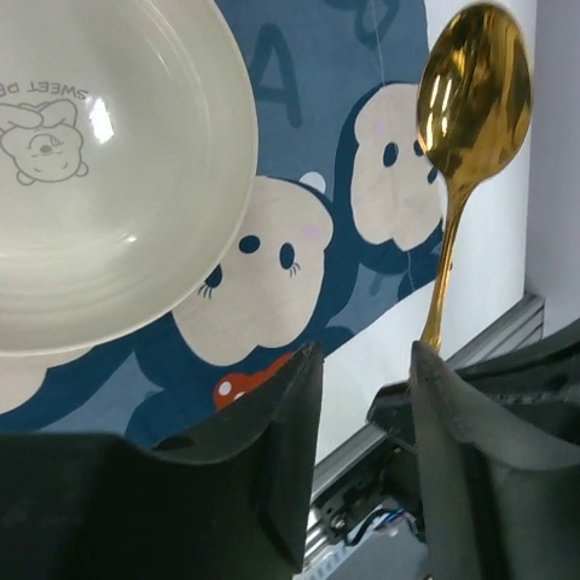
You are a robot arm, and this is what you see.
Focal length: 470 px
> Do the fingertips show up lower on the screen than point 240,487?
No
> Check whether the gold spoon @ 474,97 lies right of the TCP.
Yes
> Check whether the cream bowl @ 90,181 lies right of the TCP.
No
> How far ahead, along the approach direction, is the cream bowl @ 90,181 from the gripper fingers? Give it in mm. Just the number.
108
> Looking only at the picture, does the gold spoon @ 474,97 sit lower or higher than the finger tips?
Higher
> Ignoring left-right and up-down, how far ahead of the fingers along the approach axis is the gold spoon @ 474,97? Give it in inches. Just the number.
2.9
